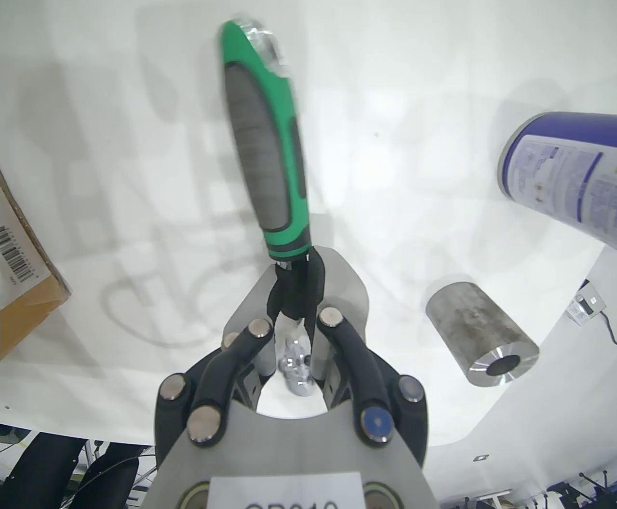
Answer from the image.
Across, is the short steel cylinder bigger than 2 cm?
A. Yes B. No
A.
